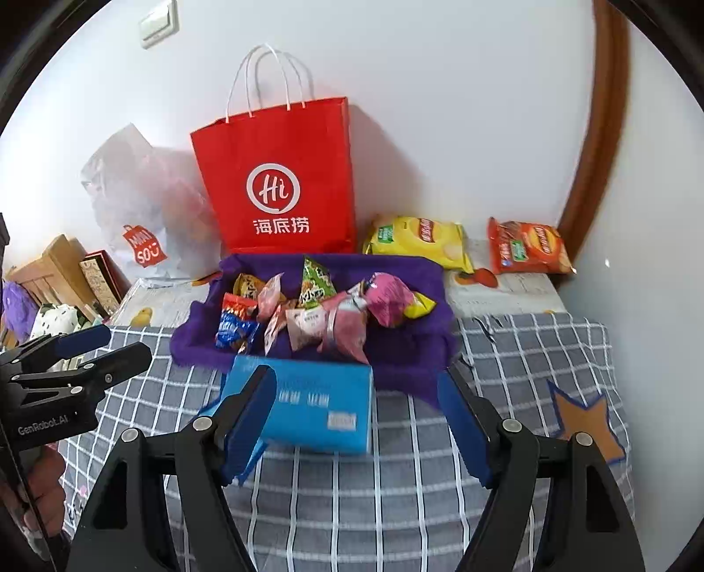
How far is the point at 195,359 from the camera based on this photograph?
0.31m

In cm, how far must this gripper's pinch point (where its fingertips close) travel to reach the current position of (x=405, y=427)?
18.2

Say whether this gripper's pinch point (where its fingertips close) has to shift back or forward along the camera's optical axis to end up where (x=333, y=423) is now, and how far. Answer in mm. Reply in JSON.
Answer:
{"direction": "forward", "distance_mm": 95}

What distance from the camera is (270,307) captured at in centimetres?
35.1

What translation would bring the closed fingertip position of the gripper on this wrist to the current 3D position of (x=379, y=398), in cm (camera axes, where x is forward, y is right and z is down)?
(16.9, 2.4, 7.7)

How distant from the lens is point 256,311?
35.9 cm

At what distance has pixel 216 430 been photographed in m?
0.07

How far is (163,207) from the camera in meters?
0.34

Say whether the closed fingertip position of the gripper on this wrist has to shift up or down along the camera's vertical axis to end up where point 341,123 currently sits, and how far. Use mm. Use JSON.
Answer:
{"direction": "up", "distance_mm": 255}

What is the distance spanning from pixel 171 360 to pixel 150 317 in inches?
5.62

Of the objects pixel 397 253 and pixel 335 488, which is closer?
pixel 335 488

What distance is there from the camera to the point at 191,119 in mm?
336

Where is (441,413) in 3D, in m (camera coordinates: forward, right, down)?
(0.278, 0.095, 0.128)

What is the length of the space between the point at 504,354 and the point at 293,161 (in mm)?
387

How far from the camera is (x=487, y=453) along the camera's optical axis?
64mm

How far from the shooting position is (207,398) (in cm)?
29.2

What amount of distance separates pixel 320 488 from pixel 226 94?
56.9 cm

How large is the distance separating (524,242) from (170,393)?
0.64 meters

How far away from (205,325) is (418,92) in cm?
47.7

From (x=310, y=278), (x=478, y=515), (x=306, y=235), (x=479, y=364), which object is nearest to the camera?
(x=478, y=515)

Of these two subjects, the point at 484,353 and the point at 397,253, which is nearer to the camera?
the point at 484,353

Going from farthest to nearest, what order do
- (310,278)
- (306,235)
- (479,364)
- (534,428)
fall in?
(306,235)
(310,278)
(479,364)
(534,428)

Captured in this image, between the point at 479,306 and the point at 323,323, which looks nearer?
the point at 323,323

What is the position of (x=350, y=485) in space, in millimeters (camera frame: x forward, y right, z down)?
(228, -7, 188)

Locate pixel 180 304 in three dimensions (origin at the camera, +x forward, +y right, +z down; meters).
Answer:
(0.416, -0.320, 0.008)

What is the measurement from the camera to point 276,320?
1.073ft

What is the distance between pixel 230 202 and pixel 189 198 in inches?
3.91
